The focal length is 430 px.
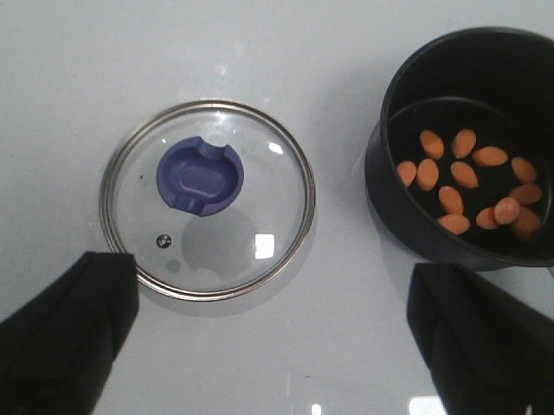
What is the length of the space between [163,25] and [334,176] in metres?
0.215

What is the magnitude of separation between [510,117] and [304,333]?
250 millimetres

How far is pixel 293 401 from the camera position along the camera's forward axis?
30.8 cm

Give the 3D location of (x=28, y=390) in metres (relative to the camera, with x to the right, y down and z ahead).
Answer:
(-0.040, 0.032, 0.069)

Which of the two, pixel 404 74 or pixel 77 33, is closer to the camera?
pixel 404 74

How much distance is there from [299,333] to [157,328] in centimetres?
10.6

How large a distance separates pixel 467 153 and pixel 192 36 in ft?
0.874

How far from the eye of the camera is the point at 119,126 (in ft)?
1.214

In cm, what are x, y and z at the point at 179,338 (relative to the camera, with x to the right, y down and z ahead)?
(-7.3, 11.1, 32.0)

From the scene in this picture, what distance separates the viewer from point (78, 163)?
0.359m

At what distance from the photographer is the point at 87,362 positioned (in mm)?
79

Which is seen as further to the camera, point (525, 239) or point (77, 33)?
point (77, 33)

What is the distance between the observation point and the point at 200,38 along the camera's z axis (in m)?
0.399

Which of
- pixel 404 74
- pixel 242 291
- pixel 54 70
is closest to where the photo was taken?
pixel 404 74

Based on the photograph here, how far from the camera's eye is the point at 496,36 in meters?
0.308

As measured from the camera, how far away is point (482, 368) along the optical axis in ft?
0.250

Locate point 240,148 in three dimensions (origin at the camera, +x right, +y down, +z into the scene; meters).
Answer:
(-0.032, -0.036, 0.366)

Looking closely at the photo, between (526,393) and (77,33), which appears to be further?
(77,33)

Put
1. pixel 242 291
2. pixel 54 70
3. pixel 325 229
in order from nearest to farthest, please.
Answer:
1. pixel 242 291
2. pixel 325 229
3. pixel 54 70

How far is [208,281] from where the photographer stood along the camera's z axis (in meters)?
0.332

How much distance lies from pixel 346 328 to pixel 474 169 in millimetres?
170

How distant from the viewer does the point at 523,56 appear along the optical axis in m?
0.321

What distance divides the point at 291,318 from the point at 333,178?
11.9cm
